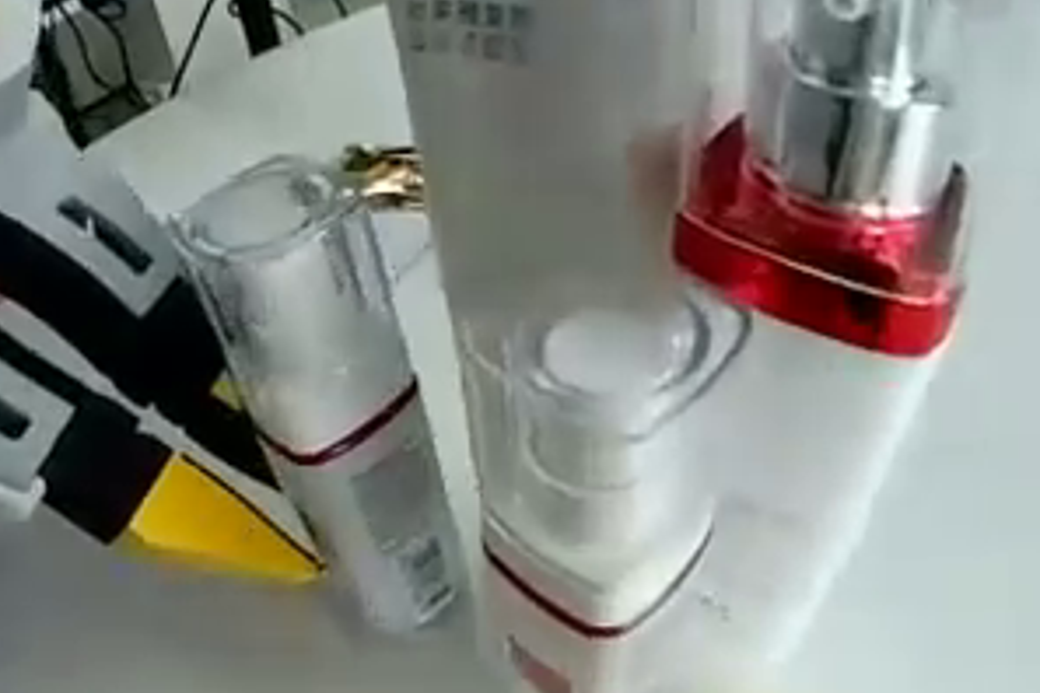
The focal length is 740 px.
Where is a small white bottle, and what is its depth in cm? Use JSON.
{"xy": [281, 246], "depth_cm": 10.4}
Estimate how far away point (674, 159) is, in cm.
9.1
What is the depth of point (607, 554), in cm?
9.0
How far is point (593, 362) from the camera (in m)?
0.077
